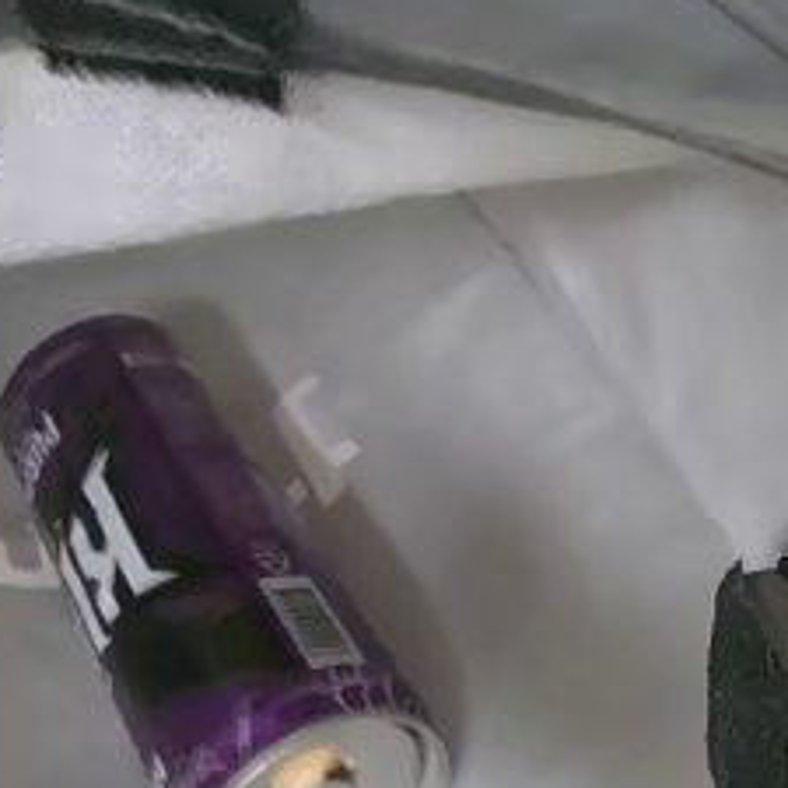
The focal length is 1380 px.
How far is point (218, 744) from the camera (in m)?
0.263
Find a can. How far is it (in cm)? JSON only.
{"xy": [222, 611], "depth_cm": 28.0}
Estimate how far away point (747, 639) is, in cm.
10.6
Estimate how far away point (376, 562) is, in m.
0.336
